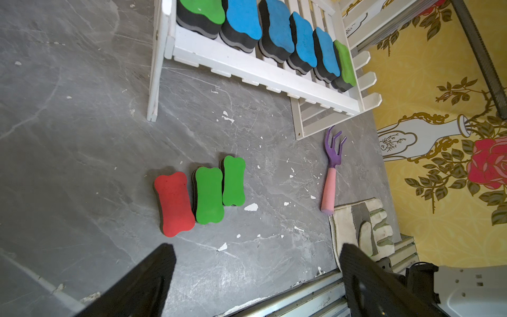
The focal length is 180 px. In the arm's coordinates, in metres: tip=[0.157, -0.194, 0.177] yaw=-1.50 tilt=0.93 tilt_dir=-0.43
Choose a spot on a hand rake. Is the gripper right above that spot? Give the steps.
Hand rake: pixel (330, 181)
Going straight down, the gripper lands at: (186, 231)
Gap right in the picture ≈ 0.307 m
Gap up in the picture ≈ 0.086 m
Picture right, in the arm's axes = (cos(yaw), sin(yaw)) = (cos(-1.50), sin(-1.50)) = (0.071, -0.997)
Picture up, in the arm's axes = (-sin(yaw), cos(yaw)) = (0.997, 0.071)
Move = gap right × picture right + gap up × picture up = 0.307 × (0.071, -0.997) + 0.086 × (0.997, 0.071) = (0.108, -0.300) m
Goal = tip + move = (0.157, -0.194) + (0.108, -0.300) = (0.265, -0.494) m
Length of the move = √(0.108² + (-0.300)²) = 0.319 m
Lined up (within 0.02 m)? 0.319 ≥ 0.02, so no
